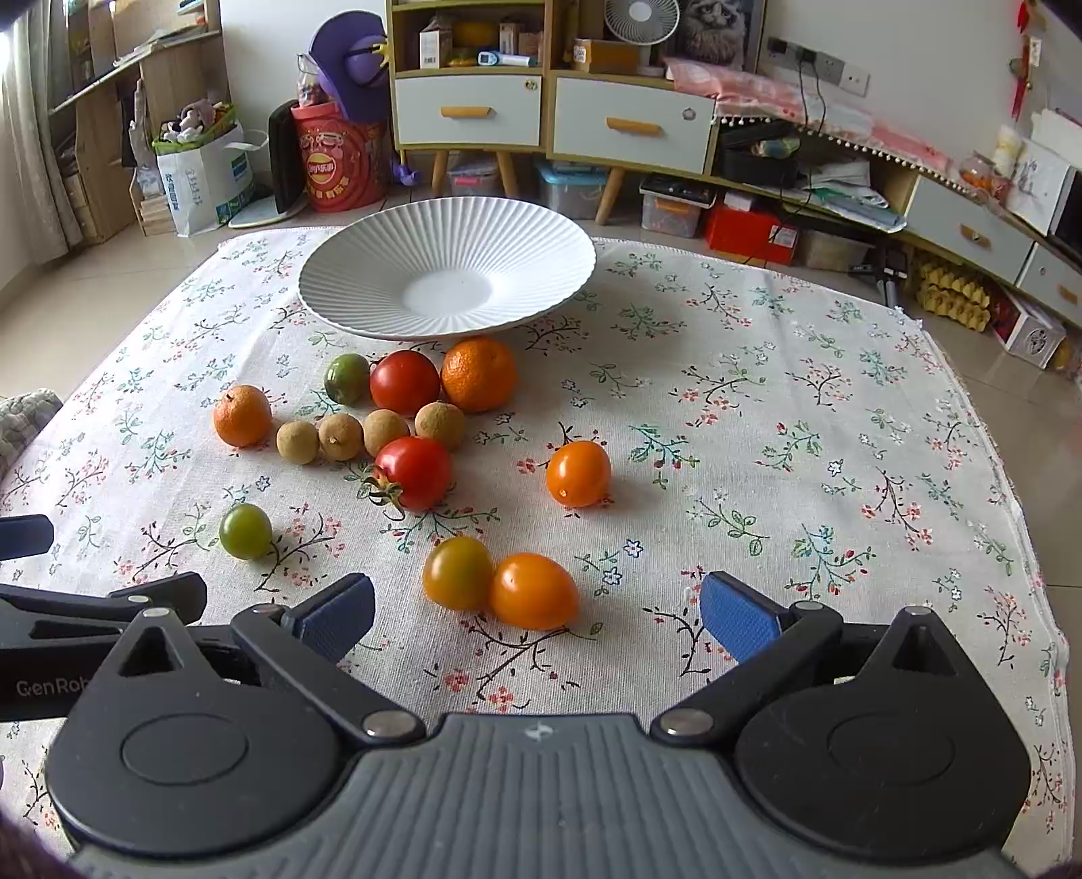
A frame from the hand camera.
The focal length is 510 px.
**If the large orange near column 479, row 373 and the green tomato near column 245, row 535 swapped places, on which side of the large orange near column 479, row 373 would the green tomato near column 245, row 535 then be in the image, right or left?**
Right

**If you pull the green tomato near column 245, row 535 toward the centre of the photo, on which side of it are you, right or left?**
Right

